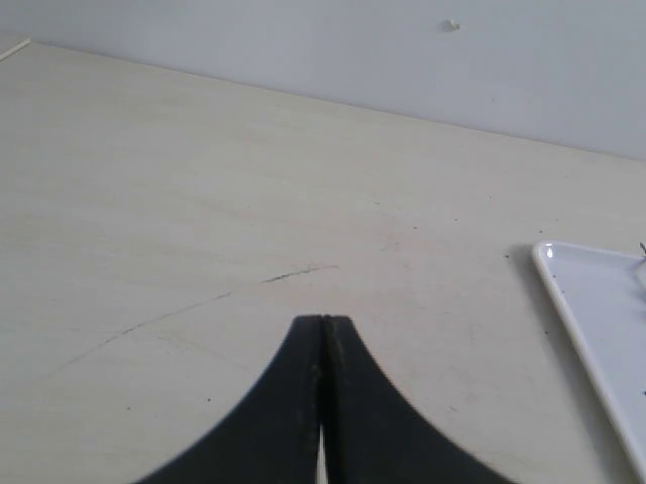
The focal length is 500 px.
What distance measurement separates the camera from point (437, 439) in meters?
0.07

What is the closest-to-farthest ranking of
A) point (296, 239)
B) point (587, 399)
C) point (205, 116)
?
point (587, 399) < point (296, 239) < point (205, 116)

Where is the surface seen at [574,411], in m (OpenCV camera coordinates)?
(0.162, 0.123, 0.321)

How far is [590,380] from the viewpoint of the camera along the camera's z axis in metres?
0.35

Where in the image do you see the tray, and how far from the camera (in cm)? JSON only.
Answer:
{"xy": [596, 304], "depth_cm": 41.0}

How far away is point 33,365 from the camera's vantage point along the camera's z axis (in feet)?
0.91

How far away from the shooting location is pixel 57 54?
62.1cm

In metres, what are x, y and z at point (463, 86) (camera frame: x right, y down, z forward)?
(0.185, -0.173, 0.647)

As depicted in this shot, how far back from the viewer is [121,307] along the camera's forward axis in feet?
1.06

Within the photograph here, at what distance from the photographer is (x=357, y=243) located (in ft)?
1.39

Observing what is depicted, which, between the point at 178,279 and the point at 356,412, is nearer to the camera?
the point at 356,412

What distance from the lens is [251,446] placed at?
0.07 m

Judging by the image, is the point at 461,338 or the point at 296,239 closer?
the point at 461,338

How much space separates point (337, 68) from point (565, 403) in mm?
462

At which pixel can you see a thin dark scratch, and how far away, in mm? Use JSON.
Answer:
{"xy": [298, 273], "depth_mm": 379}

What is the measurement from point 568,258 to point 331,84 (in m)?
0.36

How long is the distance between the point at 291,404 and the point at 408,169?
1.598 feet

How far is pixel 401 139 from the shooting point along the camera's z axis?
0.61 meters

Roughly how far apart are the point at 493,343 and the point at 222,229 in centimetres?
22.4
